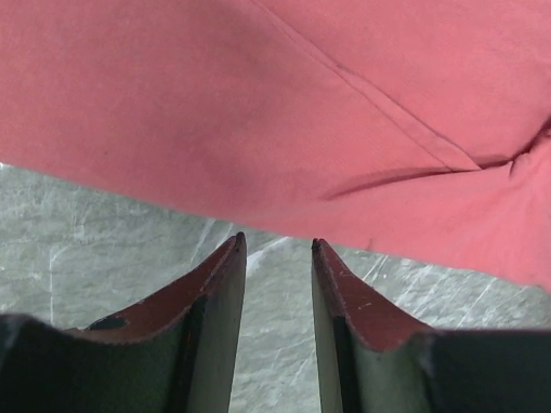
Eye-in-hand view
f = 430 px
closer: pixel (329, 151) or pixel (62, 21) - Pixel (62, 21).
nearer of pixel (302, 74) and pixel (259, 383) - Pixel (302, 74).
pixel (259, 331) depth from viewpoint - 12 inches.
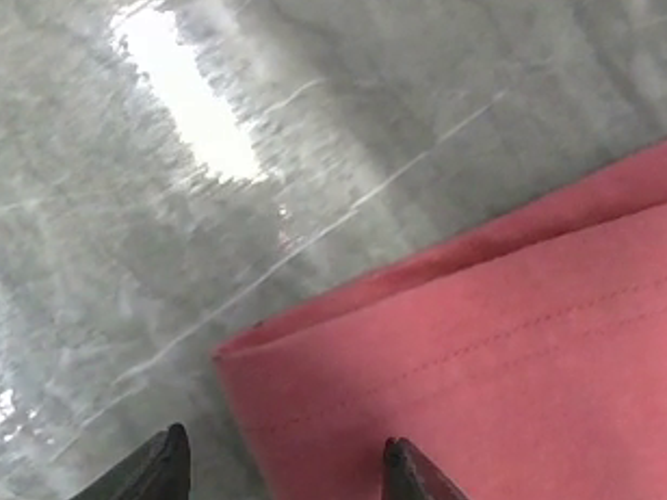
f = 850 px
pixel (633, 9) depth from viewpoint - 7 inches.
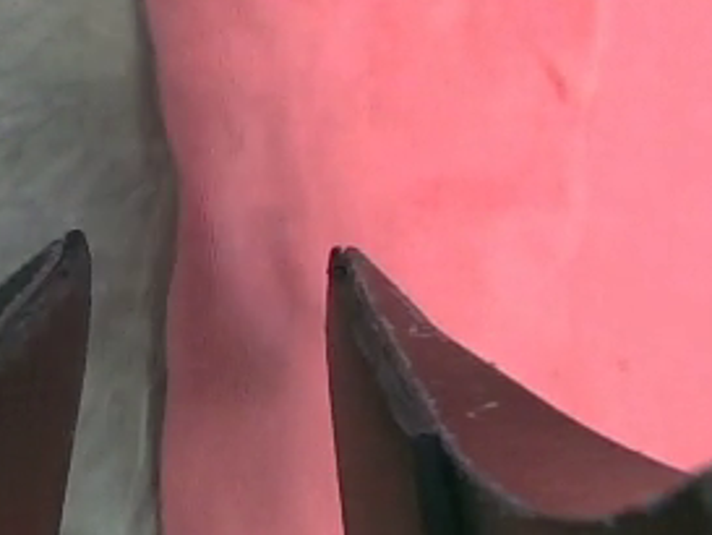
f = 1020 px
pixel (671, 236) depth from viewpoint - 10 inches.
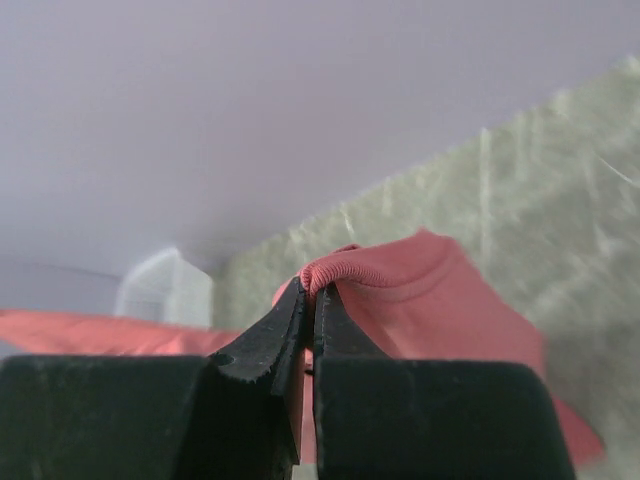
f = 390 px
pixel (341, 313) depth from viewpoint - 4 inches.
